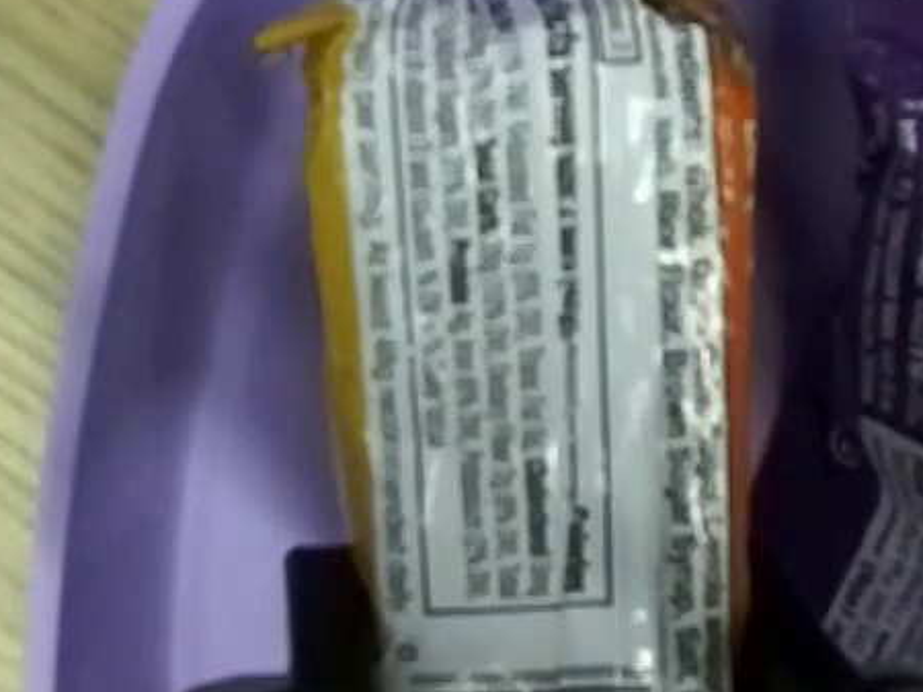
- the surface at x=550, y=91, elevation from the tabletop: 4 centimeters.
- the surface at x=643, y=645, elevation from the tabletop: 5 centimeters.
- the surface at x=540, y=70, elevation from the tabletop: 4 centimeters.
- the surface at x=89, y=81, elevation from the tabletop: 0 centimeters.
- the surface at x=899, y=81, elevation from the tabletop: 3 centimeters.
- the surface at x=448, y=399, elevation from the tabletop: 4 centimeters.
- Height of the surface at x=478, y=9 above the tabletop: 3 centimeters.
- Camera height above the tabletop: 18 centimeters.
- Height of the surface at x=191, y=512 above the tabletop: 0 centimeters.
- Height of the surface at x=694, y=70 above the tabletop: 4 centimeters.
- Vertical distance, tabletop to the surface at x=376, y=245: 4 centimeters.
